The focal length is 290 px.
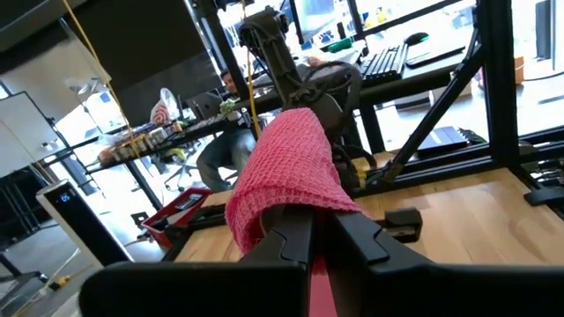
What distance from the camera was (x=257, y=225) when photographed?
0.099 m

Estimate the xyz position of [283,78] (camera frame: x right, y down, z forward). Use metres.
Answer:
(-0.002, -0.133, 0.457)

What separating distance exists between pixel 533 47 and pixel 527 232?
3042mm

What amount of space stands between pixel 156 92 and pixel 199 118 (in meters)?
1.487

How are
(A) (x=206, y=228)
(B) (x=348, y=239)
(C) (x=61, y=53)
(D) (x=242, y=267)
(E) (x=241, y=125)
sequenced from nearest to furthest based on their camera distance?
(D) (x=242, y=267)
(B) (x=348, y=239)
(A) (x=206, y=228)
(E) (x=241, y=125)
(C) (x=61, y=53)

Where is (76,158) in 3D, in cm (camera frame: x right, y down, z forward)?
(-277.3, -3.4, 375.4)

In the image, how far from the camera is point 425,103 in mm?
2877

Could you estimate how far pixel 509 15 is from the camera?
0.413m

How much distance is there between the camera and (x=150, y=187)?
9.995ft

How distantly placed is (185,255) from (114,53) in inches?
137.76

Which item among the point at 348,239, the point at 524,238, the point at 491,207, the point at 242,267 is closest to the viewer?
the point at 242,267

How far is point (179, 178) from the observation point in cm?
356.9

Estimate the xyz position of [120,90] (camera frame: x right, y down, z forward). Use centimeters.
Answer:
(-200.8, -87.2, 345.5)

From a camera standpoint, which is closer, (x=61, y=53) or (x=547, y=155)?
(x=547, y=155)

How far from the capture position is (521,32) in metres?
2.484

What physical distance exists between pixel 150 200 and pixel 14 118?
216.6 cm

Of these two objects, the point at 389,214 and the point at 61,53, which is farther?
the point at 61,53

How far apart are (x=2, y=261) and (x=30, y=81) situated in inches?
86.40

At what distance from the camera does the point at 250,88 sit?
3.324 ft

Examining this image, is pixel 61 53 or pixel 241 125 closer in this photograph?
pixel 241 125

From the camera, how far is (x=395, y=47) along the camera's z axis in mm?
1174

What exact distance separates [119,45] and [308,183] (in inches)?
155.30

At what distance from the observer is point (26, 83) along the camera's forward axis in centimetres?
364.1
